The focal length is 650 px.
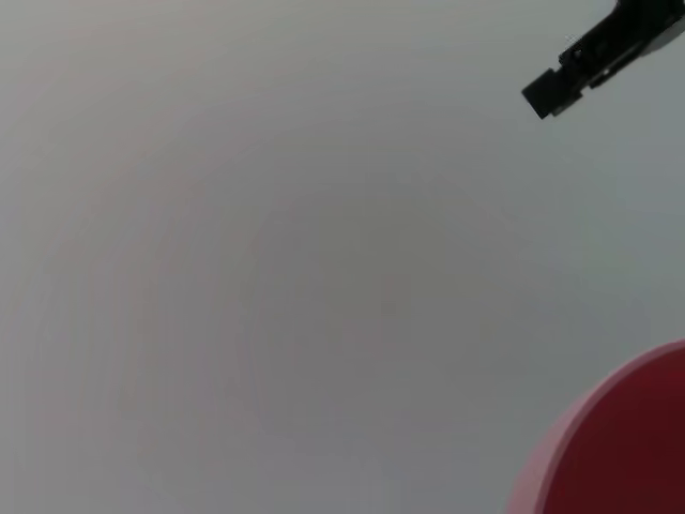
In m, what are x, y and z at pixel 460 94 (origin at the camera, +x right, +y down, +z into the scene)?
(0.098, -0.130, 0.514)

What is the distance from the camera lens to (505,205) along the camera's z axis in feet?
1.575

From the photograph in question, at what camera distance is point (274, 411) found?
0.420 metres

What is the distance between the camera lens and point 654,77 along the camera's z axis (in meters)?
0.531

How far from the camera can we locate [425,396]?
42.4 centimetres

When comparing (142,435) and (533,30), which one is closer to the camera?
(142,435)

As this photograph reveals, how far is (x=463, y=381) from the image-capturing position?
0.428 metres

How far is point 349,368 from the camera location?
1.412 feet

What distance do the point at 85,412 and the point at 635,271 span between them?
390mm

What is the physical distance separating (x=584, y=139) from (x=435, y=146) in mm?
117

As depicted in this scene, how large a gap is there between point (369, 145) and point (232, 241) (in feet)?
0.418

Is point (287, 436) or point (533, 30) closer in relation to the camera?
point (287, 436)

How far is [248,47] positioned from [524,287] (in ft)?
0.938

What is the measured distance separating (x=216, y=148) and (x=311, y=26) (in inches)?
5.26

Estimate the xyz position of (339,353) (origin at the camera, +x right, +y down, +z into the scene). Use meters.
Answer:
(0.003, 0.063, 0.434)

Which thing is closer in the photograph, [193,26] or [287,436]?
[287,436]

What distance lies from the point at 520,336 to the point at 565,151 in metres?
0.156

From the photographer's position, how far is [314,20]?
536mm

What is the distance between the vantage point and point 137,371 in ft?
1.419

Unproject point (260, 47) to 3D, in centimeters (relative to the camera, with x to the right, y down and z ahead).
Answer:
(-6.0, -17.1, 52.7)

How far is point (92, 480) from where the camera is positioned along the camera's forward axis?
16.17 inches
